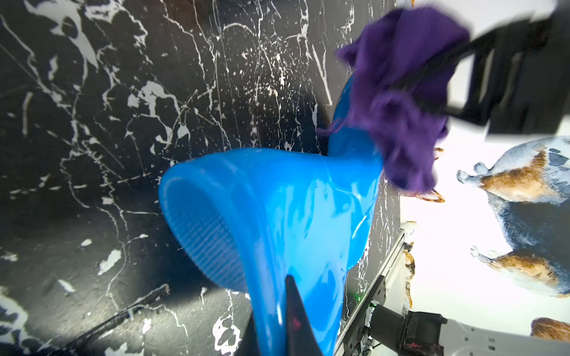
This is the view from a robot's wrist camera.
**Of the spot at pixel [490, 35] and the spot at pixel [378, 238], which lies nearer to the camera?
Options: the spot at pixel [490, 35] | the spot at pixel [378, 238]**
the spot at pixel [490, 35]

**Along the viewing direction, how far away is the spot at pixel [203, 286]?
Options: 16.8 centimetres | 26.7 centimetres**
16.8 centimetres

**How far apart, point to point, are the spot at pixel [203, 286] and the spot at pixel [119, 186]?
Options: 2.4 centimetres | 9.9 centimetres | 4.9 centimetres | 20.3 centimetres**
9.9 centimetres

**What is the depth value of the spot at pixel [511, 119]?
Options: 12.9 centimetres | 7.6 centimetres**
12.9 centimetres

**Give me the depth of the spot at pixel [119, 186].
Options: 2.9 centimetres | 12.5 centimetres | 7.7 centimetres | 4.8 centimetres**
12.5 centimetres

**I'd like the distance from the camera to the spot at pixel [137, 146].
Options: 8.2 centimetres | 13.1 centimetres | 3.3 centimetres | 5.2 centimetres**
13.1 centimetres

